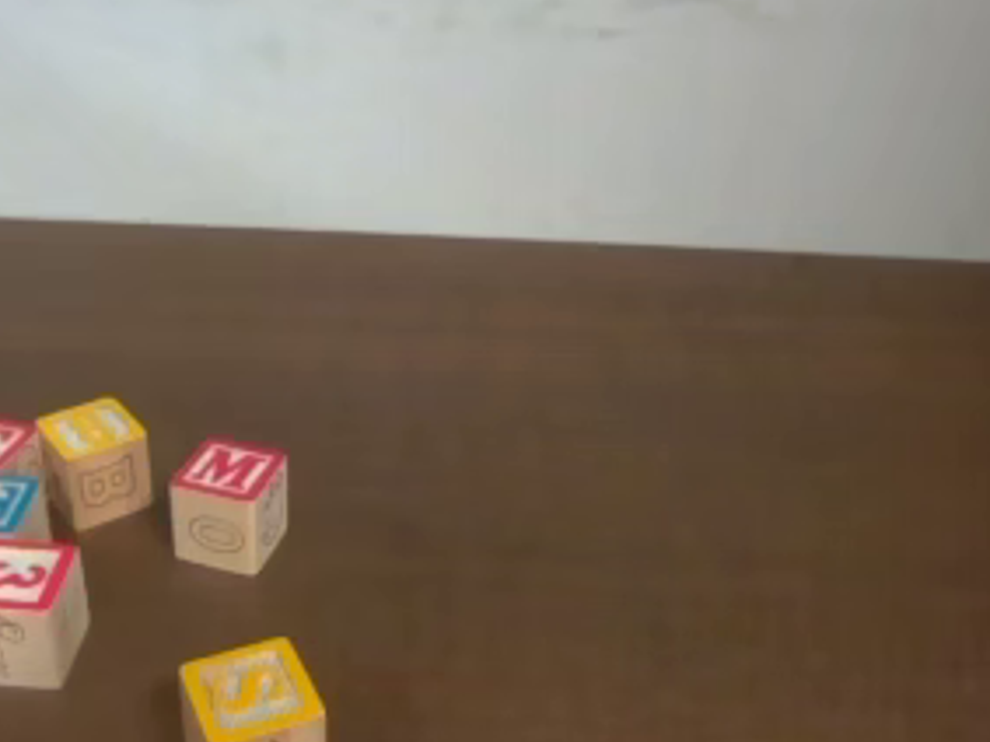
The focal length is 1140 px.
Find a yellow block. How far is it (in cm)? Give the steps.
Position in the image: (246, 684)
Endpoints: (199, 708), (305, 673)
Size in the image = √((305 - 199)² + (708 - 673)²) = 112 px
True size ≈ 2.9 cm
Depth = focal length · true size / size in the image = 1140 · 2.9 / 112 = 29.5 cm
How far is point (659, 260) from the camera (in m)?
0.61
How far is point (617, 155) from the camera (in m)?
0.60
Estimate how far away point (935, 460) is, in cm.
45.0
